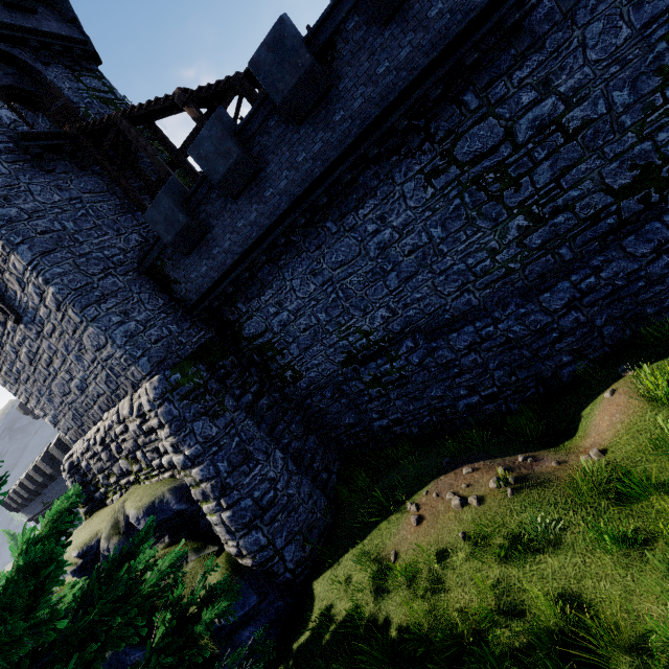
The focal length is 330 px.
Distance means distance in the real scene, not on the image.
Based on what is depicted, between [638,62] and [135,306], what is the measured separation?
15.8 meters

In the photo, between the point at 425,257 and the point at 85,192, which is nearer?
the point at 425,257

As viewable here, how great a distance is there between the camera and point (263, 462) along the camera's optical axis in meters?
11.4

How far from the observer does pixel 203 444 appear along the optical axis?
11.0 m

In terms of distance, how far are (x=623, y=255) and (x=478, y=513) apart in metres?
7.81

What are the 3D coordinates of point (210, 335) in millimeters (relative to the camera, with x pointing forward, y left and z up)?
(14109, 5225, -22)

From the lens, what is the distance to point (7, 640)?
359 centimetres

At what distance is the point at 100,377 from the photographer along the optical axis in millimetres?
12812

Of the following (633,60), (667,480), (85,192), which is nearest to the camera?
(667,480)

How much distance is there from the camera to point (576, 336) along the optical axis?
9.91 metres

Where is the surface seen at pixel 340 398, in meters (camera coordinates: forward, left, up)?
(14.11, -0.24, -2.71)

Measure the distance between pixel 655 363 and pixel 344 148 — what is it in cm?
949

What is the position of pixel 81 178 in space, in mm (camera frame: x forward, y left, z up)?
(13102, 9929, 6121)

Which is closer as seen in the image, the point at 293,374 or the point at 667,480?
the point at 667,480

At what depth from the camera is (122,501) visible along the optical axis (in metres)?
13.5

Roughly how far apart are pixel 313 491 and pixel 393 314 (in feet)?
23.0

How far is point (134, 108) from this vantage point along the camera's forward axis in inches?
482

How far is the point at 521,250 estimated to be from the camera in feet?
32.7

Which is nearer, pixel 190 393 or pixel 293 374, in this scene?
pixel 190 393

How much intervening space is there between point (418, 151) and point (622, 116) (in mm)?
4770

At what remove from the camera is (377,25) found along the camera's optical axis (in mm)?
8008

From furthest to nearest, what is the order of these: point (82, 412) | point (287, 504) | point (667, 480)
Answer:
1. point (82, 412)
2. point (287, 504)
3. point (667, 480)

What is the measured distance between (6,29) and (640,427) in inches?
976
